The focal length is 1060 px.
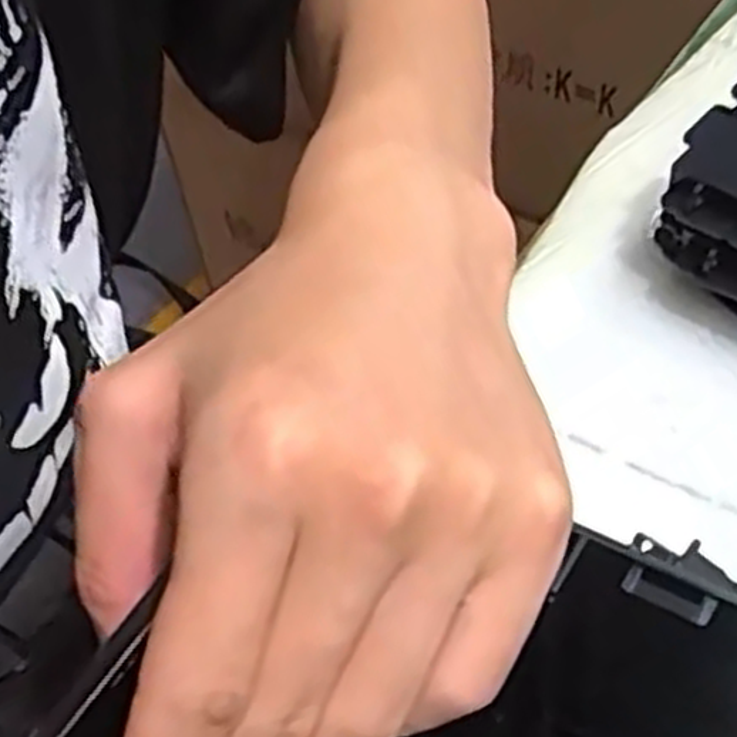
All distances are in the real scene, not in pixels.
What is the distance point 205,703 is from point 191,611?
1.5 centimetres

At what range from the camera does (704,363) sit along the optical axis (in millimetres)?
399

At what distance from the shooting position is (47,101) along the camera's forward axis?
28.9cm

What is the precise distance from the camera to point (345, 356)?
18.6cm

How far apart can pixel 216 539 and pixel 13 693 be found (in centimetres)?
21.4

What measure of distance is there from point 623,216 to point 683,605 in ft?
0.947

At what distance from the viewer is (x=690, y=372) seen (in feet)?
1.311

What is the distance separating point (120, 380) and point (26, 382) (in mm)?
115

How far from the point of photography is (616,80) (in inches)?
29.73

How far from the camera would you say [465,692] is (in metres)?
0.186

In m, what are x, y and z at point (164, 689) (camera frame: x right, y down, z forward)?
(-0.033, 0.052, 0.172)

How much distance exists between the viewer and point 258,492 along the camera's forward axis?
0.170 meters

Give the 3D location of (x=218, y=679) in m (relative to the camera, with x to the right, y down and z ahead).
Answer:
(-0.024, 0.050, 0.170)

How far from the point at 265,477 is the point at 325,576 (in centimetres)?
1.9

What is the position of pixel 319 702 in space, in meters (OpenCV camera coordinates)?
(-0.009, 0.058, 0.182)

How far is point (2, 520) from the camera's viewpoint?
312 mm

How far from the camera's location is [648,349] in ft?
1.347
